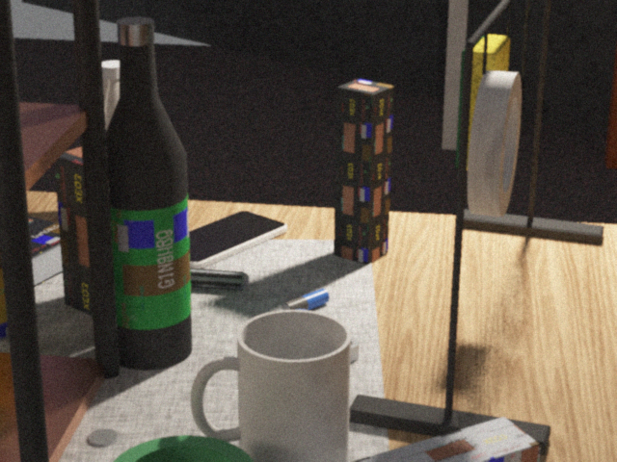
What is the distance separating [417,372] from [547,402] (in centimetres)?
11.6

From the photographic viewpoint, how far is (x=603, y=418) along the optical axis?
1.026m

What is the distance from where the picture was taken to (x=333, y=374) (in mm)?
907

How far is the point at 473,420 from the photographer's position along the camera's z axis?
3.272 ft

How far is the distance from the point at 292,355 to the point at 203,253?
354mm

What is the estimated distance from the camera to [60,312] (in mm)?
1200

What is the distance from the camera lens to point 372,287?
1.258m

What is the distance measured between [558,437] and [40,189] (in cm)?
306.9

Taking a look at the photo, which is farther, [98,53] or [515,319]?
[515,319]

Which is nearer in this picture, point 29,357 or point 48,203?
point 29,357

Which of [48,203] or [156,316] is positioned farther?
[48,203]

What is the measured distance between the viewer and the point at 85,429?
1002 mm

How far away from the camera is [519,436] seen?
3.030 ft

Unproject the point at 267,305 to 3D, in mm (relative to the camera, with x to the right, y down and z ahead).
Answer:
(-40, 73, 1217)

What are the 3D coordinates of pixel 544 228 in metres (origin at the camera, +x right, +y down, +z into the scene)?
(0.260, -0.003, 1.377)

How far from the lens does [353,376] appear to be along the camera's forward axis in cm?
108.6

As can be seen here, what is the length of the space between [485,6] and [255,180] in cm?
122.2
